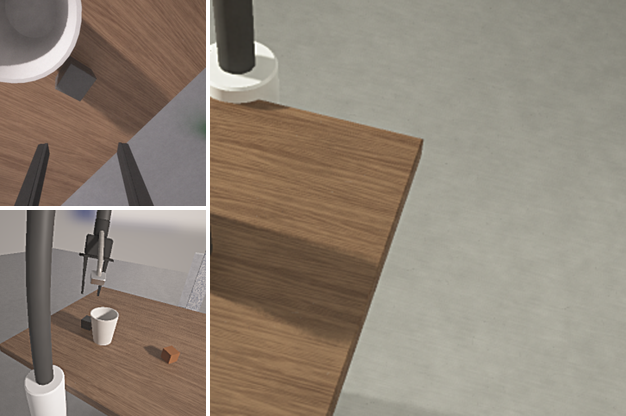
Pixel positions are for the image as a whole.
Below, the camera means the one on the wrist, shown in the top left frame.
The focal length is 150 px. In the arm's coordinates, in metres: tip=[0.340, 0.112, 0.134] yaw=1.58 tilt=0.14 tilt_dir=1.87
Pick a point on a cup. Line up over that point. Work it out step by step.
Cup: at (7, 26)
Spot straight below the gripper: (73, 90)
Offset right in the picture: about -0.066 m
Offset up in the picture: about 0.071 m
Picture right, in the arm's axes = (cos(yaw), sin(yaw)) = (cos(1.58), sin(1.58)) = (-0.009, 1.000)
Picture up, in the arm's axes = (-sin(yaw), cos(yaw)) = (-1.000, -0.009)
Move = offset right * picture right + offset up * picture up = -0.066 * (-0.009, 1.000) + 0.071 * (-1.000, -0.009) = (-0.070, -0.067) m
Goal = tip + move = (0.340, 0.112) + (-0.070, -0.067) = (0.270, 0.045) m
Distance to move = sqrt((-0.070)^2 + (-0.067)^2) = 0.097 m
Lined up to begin with (within 0.02 m)? 0.097 >= 0.02, so no
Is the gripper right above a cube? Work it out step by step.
Cube: at (74, 79)
Spot straight below the gripper: (73, 90)
Offset right in the picture: about 0.002 m
Offset up in the picture: about 0.014 m
Picture right, in the arm's axes = (cos(yaw), sin(yaw)) = (cos(1.58), sin(1.58)) = (-0.009, 1.000)
Picture up, in the arm's axes = (-sin(yaw), cos(yaw)) = (-1.000, -0.009)
Move = offset right * picture right + offset up * picture up = 0.002 * (-0.009, 1.000) + 0.014 * (-1.000, -0.009) = (-0.014, 0.002) m
Goal = tip + move = (0.340, 0.112) + (-0.014, 0.002) = (0.326, 0.114) m
Distance to move = sqrt((-0.014)^2 + 0.002^2) = 0.014 m
Lined up (within 0.02 m)? 0.014 < 0.02, so yes
